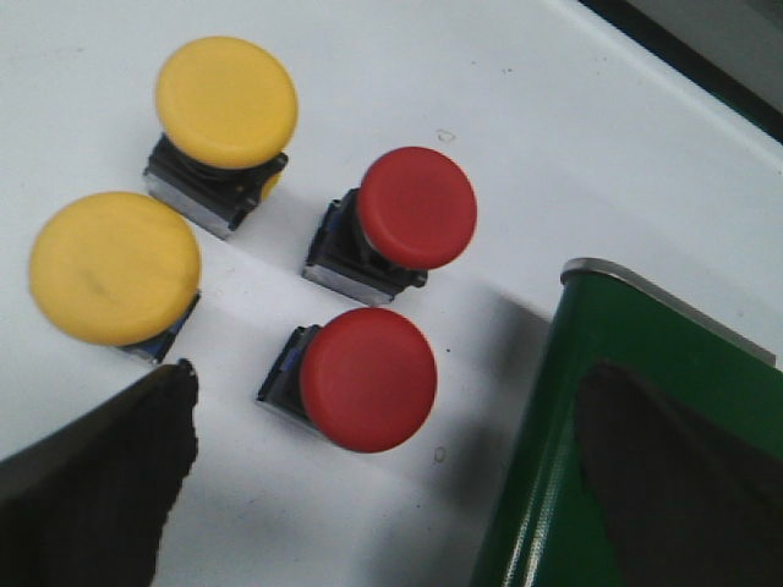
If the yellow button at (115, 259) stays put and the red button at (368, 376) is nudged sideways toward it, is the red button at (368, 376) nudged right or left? Left
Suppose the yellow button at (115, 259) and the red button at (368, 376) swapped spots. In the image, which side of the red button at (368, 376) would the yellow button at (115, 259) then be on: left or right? Right
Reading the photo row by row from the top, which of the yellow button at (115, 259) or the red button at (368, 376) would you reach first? The yellow button
